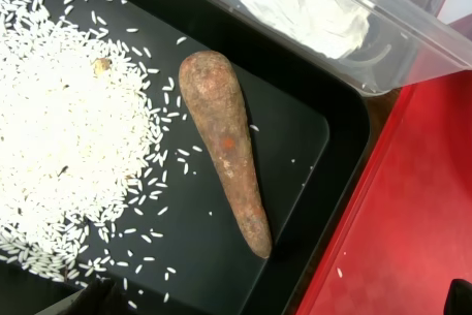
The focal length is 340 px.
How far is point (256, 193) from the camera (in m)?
0.199
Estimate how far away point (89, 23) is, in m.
0.189
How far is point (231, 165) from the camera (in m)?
0.189
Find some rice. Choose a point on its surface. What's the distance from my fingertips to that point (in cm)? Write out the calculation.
Where the fingertips would meet: at (281, 297), depth ≈ 9.5 cm
Rice: at (37, 136), depth ≈ 18.6 cm
Forward = object depth - fingertip depth = 18.6 - 9.5 = 9.1 cm
Right of the fingertips ≈ -13.7 cm
Down from the fingertips ≈ -5.7 cm
Total distance = √(forward² + right² + down²) = √(9.1² + (-13.7)² + (-5.7)²) = 17.4 cm
